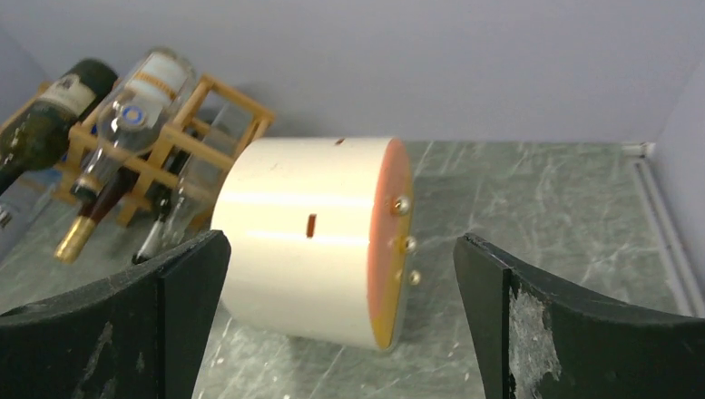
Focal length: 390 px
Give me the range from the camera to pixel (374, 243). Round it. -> The depth is 35 centimeters.
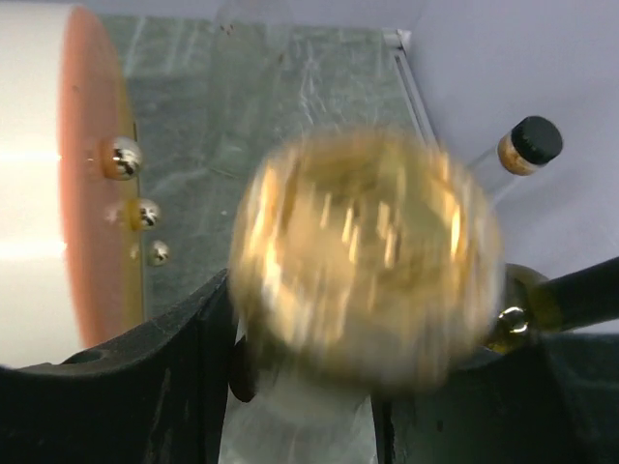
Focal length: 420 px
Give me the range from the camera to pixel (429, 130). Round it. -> The depth is 57 centimeters.
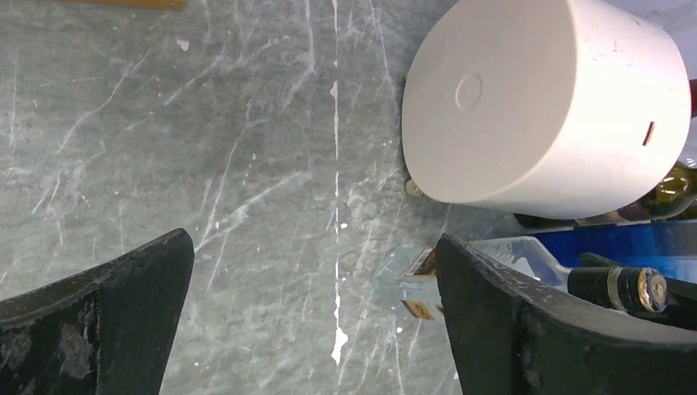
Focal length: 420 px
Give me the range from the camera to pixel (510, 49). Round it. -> The depth is 39 centimeters.
